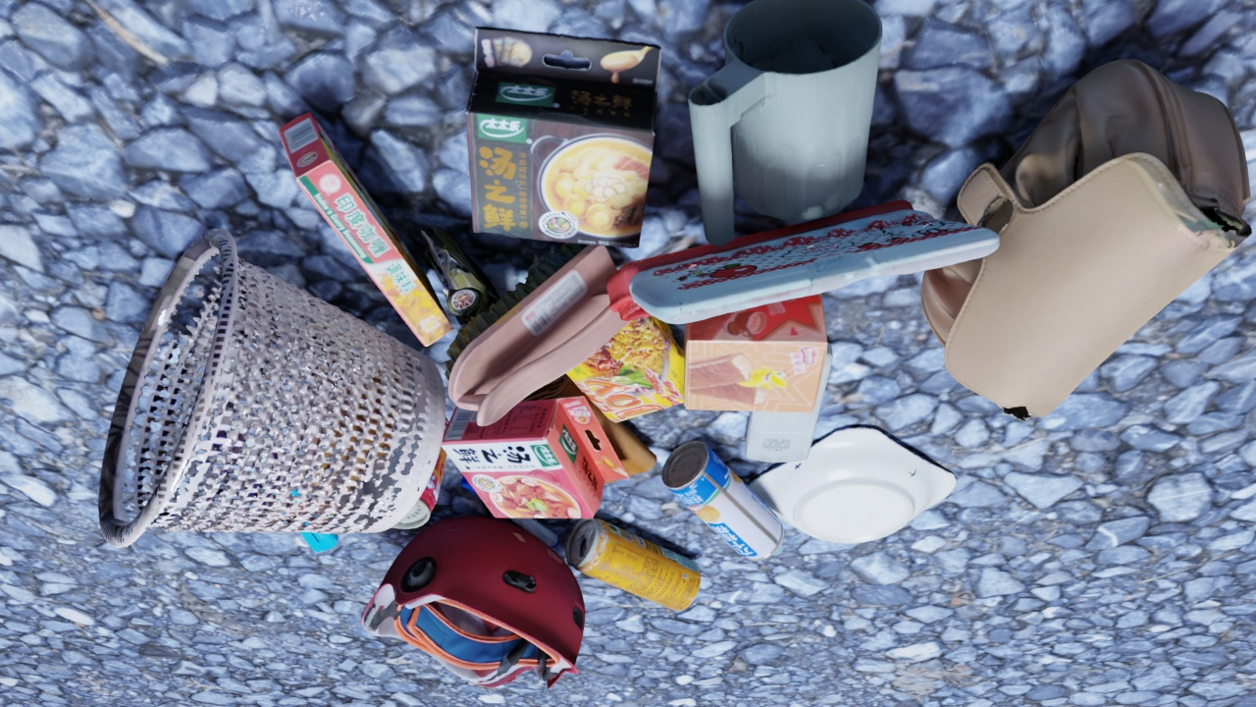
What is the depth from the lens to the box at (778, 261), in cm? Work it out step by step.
Opposite edges: (610, 308), (981, 226)
Actual size parallel to the image plane ≈ 22.8 cm
Size in the image = √((981 - 610)² + (308 - 226)²) = 380 px
Focal length ≈ 900 px
Depth = focal length · actual size / size in the image = 900 · 22.8 / 380 = 54.0 cm
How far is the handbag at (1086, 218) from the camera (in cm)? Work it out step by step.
Opposite edges: (945, 363), (1229, 113)
Actual size parallel to the image plane ≈ 22.7 cm
Size in the image = √((1229 - 945)² + (363 - 113)²) = 378 px
Depth = focal length · actual size / size in the image = 900 · 22.7 / 378 = 54.0 cm
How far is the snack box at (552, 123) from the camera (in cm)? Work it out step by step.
Opposite edges: (563, 35), (563, 242)
Actual size parallel to the image plane ≈ 13.0 cm
Size in the image = 242 - 35 = 207 px
Depth = focal length · actual size / size in the image = 900 · 13.0 / 207 = 56.5 cm
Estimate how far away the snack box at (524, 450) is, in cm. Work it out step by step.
Opposite edges: (447, 455), (617, 455)
Actual size parallel to the image plane ≈ 14.6 cm
Size in the image = 617 - 447 = 170 px
Depth = focal length · actual size / size in the image = 900 · 14.6 / 170 = 77.3 cm
